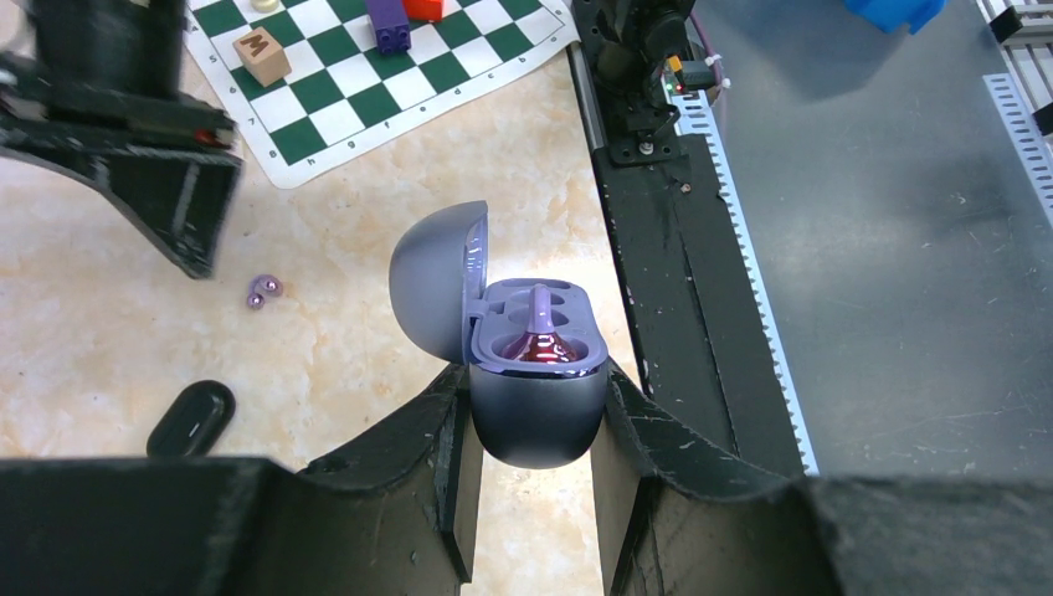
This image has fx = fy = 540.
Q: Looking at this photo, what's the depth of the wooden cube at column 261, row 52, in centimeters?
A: 45.3 centimeters.
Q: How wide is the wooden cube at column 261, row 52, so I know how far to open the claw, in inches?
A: 1.3 inches.
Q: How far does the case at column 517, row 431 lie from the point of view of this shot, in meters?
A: 0.097 meters.
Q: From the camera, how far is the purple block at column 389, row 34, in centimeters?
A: 48.0 centimeters.
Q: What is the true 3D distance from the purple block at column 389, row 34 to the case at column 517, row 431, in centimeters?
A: 48.1 centimeters.
